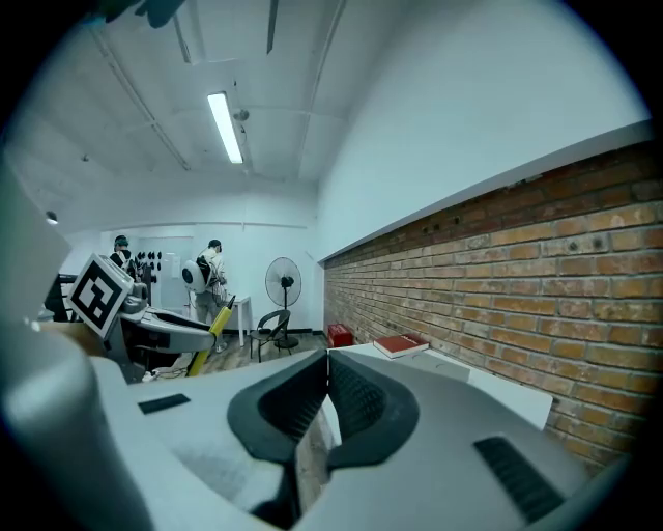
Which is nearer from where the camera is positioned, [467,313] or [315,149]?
[467,313]

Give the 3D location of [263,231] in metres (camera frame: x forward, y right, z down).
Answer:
(2.787, -1.293, -0.717)

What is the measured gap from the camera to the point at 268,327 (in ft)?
8.496

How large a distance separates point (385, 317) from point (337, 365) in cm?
108.8

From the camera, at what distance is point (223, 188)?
2.583 m

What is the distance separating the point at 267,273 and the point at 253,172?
2.071 meters

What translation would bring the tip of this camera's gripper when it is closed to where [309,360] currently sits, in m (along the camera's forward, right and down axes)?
(-0.012, -0.008, 0.007)

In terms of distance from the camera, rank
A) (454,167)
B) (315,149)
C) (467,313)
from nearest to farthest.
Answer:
(454,167), (467,313), (315,149)

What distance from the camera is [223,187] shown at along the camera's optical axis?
2583 mm

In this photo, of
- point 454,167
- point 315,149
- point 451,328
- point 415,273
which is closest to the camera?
point 454,167

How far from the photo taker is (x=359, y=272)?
5.002 feet

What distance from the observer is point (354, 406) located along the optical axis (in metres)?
0.075

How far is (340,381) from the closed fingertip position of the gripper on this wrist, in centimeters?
2.9

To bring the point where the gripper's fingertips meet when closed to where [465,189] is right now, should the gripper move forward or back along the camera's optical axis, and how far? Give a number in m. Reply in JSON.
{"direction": "forward", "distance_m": 0.306}

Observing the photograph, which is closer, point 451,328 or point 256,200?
point 451,328

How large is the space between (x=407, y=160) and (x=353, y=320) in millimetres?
1444

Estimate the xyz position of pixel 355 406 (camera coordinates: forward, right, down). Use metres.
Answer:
(0.074, 0.014, 0.080)

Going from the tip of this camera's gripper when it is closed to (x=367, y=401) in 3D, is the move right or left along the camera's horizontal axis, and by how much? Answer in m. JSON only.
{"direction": "right", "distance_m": 0.026}

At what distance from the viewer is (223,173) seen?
101.31 inches

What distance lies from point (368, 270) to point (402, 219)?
26.01 inches

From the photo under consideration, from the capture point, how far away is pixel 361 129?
1164mm

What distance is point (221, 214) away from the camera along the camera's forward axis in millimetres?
2581

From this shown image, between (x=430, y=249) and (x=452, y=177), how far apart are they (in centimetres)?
37.2

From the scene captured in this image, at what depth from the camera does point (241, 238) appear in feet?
8.785

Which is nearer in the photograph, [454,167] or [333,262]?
[454,167]

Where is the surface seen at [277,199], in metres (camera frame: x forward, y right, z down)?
(2.867, -1.087, -1.391)

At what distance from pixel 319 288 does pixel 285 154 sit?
2.488 metres
